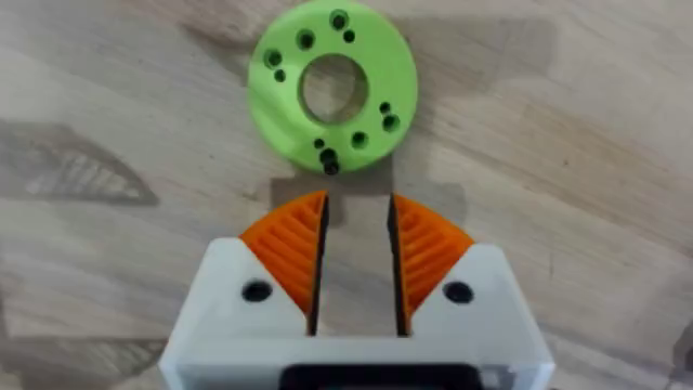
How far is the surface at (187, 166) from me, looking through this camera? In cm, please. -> 23.3 centimeters
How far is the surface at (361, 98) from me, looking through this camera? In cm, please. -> 22.8 centimeters
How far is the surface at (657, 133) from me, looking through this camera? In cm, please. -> 24.7 centimeters
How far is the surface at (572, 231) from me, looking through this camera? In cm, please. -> 26.2 centimeters
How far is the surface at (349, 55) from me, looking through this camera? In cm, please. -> 20.3 centimeters
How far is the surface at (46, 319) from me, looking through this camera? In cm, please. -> 25.5 centimeters
